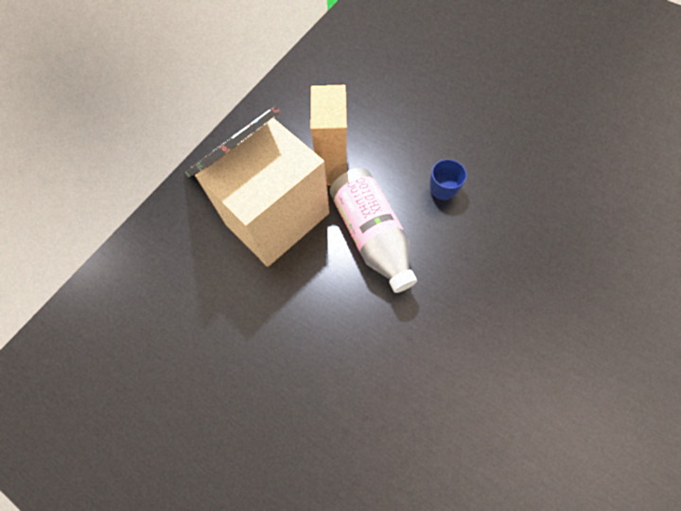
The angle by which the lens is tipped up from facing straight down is 23 degrees.
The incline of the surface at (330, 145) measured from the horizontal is 90 degrees.
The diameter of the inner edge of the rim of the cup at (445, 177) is 43 millimetres.
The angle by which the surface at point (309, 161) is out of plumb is 90 degrees.
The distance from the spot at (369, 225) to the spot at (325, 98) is 159 millimetres.
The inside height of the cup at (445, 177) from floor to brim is 31 millimetres.
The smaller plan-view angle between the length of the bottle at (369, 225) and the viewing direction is 21 degrees.
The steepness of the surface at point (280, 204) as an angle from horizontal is 90 degrees.
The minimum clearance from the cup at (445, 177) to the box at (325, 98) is 112 millimetres.
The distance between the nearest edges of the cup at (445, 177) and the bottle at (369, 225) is 70 millimetres.
